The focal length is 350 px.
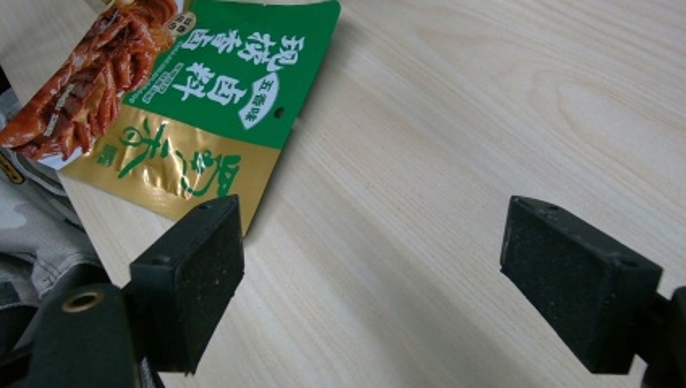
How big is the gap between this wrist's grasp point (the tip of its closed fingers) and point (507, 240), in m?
0.040

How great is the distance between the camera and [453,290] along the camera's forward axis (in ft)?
0.531

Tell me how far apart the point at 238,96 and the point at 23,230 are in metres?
0.193

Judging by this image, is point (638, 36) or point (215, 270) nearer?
point (215, 270)

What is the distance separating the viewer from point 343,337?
16.5 centimetres

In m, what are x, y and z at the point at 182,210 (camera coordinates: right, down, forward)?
(-0.095, 0.010, 0.208)

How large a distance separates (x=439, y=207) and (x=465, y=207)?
0.012m

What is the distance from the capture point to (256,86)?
223 mm

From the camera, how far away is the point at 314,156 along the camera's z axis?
8.04 inches

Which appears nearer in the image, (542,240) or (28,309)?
(542,240)

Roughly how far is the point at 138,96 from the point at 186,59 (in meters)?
0.042

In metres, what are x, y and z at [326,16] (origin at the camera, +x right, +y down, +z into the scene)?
(-0.010, -0.111, 0.218)

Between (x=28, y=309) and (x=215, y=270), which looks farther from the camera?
(x=28, y=309)

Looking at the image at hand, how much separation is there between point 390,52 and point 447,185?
0.313 feet

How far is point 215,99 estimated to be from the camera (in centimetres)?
22.8

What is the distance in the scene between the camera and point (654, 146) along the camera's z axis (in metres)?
0.165

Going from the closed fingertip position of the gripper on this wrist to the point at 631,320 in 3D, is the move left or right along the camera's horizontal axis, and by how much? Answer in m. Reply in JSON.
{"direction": "right", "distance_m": 0.046}

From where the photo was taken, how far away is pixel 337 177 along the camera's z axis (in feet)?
0.644

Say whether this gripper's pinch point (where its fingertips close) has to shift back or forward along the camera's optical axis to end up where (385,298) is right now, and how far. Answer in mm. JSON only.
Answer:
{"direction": "forward", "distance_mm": 55}

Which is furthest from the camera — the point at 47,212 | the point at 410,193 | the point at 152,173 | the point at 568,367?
the point at 47,212

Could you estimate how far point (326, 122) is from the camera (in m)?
0.211

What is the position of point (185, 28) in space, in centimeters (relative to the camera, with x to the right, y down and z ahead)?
(-11.8, -12.6, 26.3)

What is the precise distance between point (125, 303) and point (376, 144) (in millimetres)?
155

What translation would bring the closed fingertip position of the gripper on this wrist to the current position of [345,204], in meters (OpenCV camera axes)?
(-0.007, -0.003, 0.077)

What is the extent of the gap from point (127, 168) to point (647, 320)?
25.9 centimetres

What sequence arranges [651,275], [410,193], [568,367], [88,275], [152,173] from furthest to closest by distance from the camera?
[88,275]
[152,173]
[410,193]
[568,367]
[651,275]

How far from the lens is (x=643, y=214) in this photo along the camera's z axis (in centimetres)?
15.6
